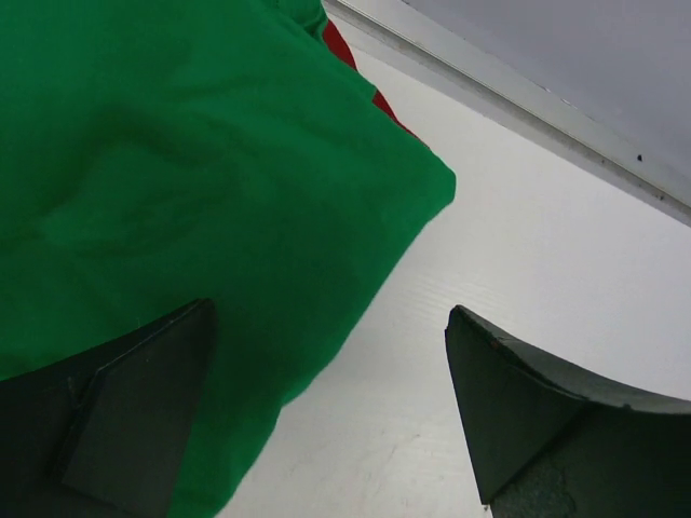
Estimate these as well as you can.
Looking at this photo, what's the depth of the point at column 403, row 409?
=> About 0.278 m from the camera.
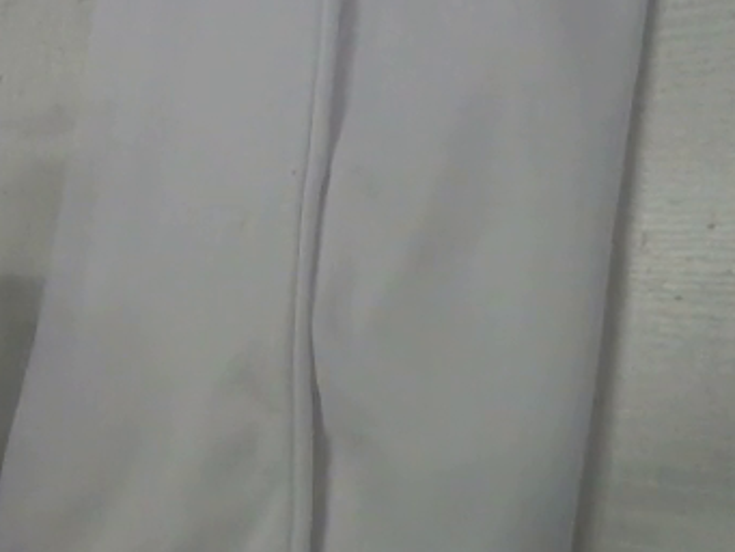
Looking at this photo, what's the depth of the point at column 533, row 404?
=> About 0.193 m from the camera.
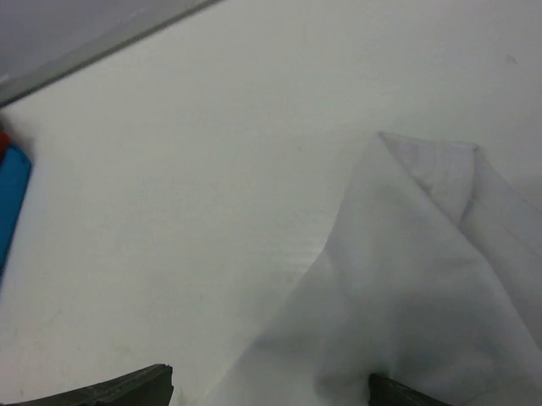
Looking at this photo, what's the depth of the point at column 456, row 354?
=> About 0.131 m from the camera.
